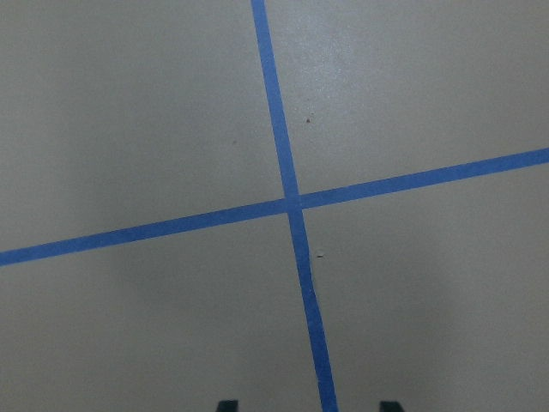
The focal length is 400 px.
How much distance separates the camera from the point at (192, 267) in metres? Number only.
0.270
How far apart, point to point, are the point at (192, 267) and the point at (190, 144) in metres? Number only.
0.088
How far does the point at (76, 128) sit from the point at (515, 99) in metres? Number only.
0.317
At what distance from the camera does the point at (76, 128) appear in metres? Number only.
0.296
